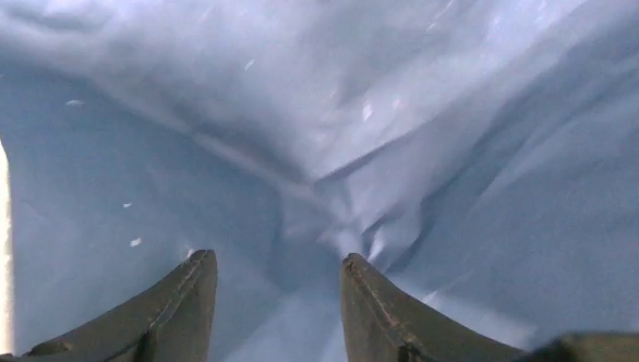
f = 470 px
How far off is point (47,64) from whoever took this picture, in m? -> Roughly 0.202 m.
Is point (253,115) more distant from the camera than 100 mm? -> yep
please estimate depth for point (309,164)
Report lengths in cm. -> 21.1 cm from the camera.
